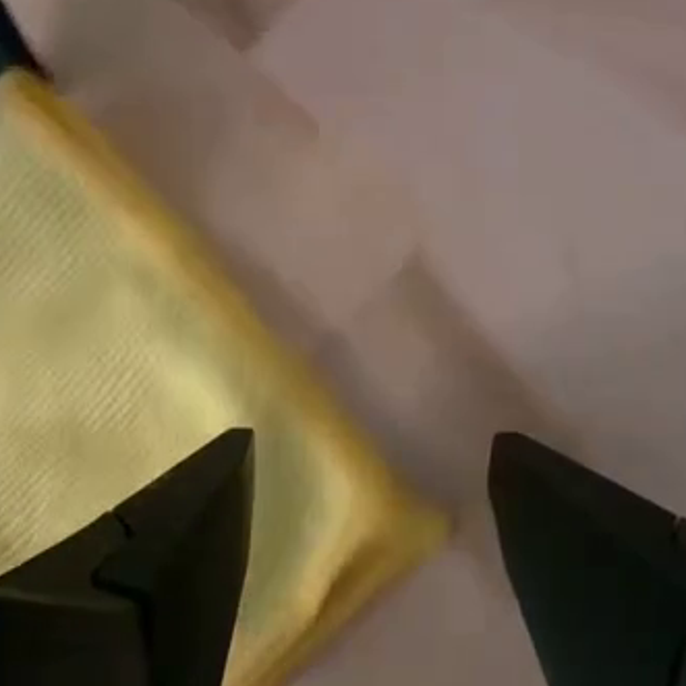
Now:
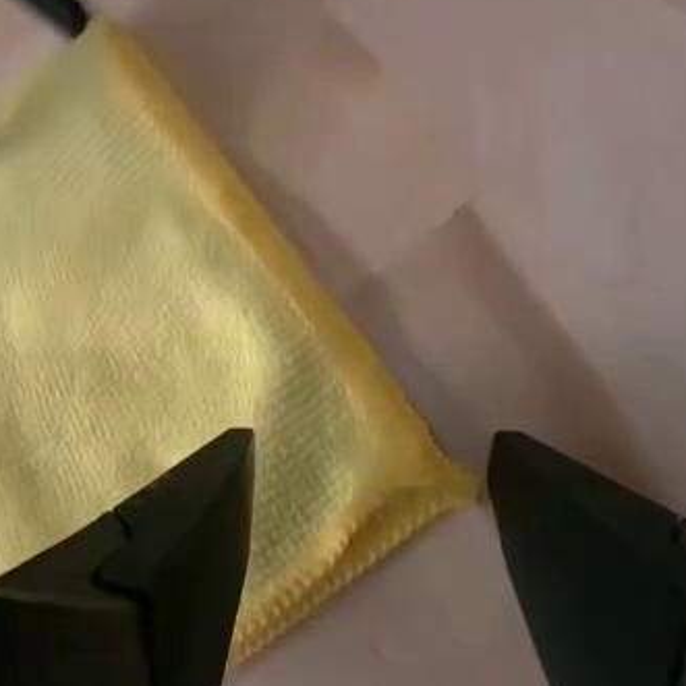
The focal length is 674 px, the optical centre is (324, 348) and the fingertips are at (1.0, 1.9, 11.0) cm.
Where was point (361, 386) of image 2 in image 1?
[327, 440]
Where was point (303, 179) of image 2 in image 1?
[258, 240]
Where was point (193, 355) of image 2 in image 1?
[160, 422]
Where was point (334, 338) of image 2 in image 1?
[298, 395]
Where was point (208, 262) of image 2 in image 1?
[170, 327]
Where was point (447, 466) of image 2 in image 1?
[415, 512]
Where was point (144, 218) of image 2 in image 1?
[103, 287]
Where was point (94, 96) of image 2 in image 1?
[41, 169]
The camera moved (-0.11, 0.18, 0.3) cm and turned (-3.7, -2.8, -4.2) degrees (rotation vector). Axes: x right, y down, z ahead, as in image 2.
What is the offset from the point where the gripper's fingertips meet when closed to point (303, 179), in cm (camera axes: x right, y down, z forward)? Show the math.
Match in image 1: (258, 240)
Lens distortion: small
Without the rotation = (258, 240) rotated by (3.7, 2.8, 4.2) degrees = (300, 192)
Shift in y = 192 − 179 = 13 px
Pixels from centre = 192 − 348 = -156 px
Depth = (focal length × move down − pixels from centre × move ahead) / shift = (674 × 0.18 − (-156) × 0.3) / 13 = (121.32 − (-46.8)) / 13 = 168.12 / 13 = 12.9 cm
Right of the camera = (x − centre x) × depth / focal length = (303 − 324) × 12.9 / 674 = -0.4 cm
Down from the camera = (y − centre y) × depth / focal length = (179 − 348) × 12.9 / 674 = -3.2 cm
From the fingertips = (right, down, depth) − fingertips = (-0.4, -3.2, 12.9) − (1.0, 1.9, 11.0) = (-1.4, -5.1, 1.9) cm
Would closing now pinch that exact spot? no
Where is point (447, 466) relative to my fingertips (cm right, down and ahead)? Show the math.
Match in image 1: (415, 512)
Lens distortion: small
Without the rotation = (415, 512) rotated by (3.7, 2.8, 4.2) degrees = (437, 475)
Shift in x = 437 − 447 = -10 px
Pixels from centre = 437 − 324 = 113 px
Depth = (focal length × move right − pixels from centre × move ahead) / shift = (674 × (-0.11) − 113 × 0.3) / (-10) = (-74.14 − 33.9) / (-10) = -108.04 / (-10) = 10.8 cm
Right of the camera = (x − centre x) × depth / focal length = (447 − 324) × 10.8 / 674 = 2.0 cm
Down from the camera = (y − centre y) × depth / focal length = (466 − 348) × 10.8 / 674 = 1.9 cm
From the fingertips = (right, down, depth) − fingertips = (2.0, 1.9, 10.8) − (1.0, 1.9, 11.0) = (1.0, 0.0, -0.2) cm
Would closing now pinch that exact spot? yes
